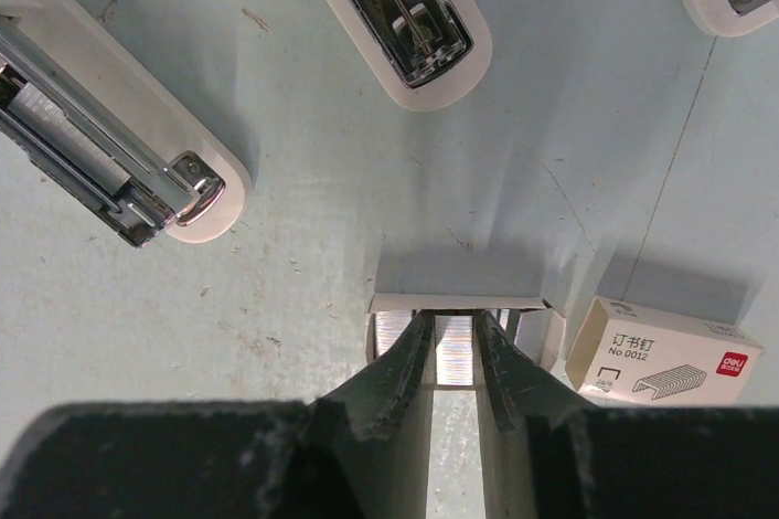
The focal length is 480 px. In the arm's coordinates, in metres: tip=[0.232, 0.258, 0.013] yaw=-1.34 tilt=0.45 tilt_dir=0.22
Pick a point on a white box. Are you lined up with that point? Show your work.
White box: at (654, 358)
Going straight down, the gripper lands at: (452, 322)
Offset right in the picture ≈ 0.063 m
Offset up in the picture ≈ -0.011 m
Picture right, in the arm's axes = (cos(yaw), sin(yaw)) = (cos(-1.34), sin(-1.34)) = (0.229, -0.973)
Picture up, in the arm's axes = (-sin(yaw), cos(yaw)) = (0.973, 0.229)
Move = offset right × picture right + offset up × picture up = 0.063 × (0.229, -0.973) + (-0.011) × (0.973, 0.229) = (0.004, -0.064) m
Goal = tip + move = (0.232, 0.258) + (0.004, -0.064) = (0.236, 0.194) m
Distance to move = √(0.004² + (-0.064)²) = 0.064 m
Lined up (within 0.02 m)? 0.064 ≥ 0.02, so no
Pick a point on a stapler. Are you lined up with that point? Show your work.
Stapler: at (111, 137)
Going straight down, the gripper lands at: (452, 322)
Offset right in the picture ≈ -0.077 m
Offset up in the picture ≈ 0.061 m
Picture right, in the arm's axes = (cos(yaw), sin(yaw)) = (cos(-1.34), sin(-1.34)) = (0.229, -0.973)
Picture up, in the arm's axes = (-sin(yaw), cos(yaw)) = (0.973, 0.229)
Move = offset right × picture right + offset up × picture up = -0.077 × (0.229, -0.973) + 0.061 × (0.973, 0.229) = (0.042, 0.089) m
Goal = tip + move = (0.232, 0.258) + (0.042, 0.089) = (0.274, 0.347) m
Distance to move = √(0.042² + 0.089²) = 0.098 m
Lined up (within 0.02 m)? 0.098 ≥ 0.02, so no
